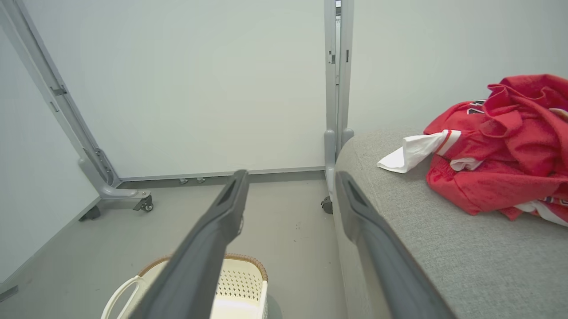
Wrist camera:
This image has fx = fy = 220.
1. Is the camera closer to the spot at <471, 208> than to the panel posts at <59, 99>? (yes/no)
yes
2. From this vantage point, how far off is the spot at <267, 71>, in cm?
Roughly 72.2 cm from the viewpoint.
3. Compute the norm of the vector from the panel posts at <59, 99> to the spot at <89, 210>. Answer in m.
It comes to 0.449 m.
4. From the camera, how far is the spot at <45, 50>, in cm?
Around 71.1 cm.
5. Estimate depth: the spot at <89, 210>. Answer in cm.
87.9 cm from the camera.
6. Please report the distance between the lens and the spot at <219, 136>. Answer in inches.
Its depth is about 33.5 in.
